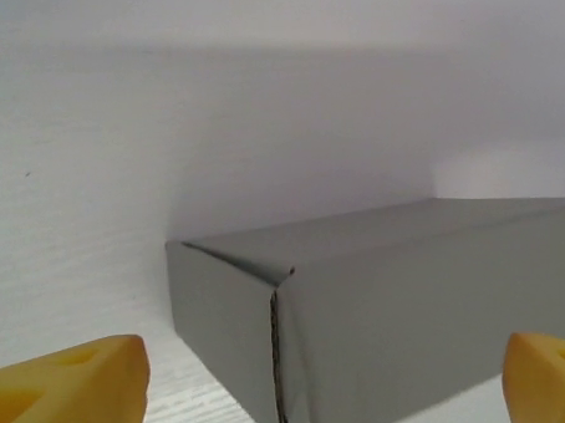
is point (137, 304) further away than 9 cm from cam
Format: JSON
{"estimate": true}
What is the direct line distance between point (561, 250) and point (454, 259)? [cm] Round it. Format: JSON
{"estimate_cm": 4}
How much distance separates the camera from point (75, 244)? [cm] Round it. Format: JSON
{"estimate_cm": 19}
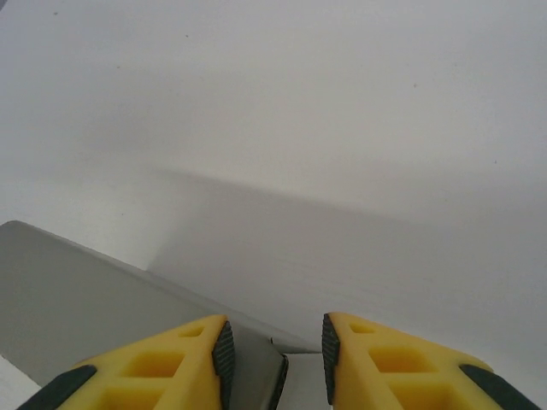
is point (197, 346) further away than 3 cm from cam
Format: JSON
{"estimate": true}
What is the direct line distance between point (259, 314) and point (73, 165)? [cm] Round it. Format: JSON
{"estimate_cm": 24}
How much distance separates the camera from point (259, 314)? [cm] Round it. Format: JSON
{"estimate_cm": 20}
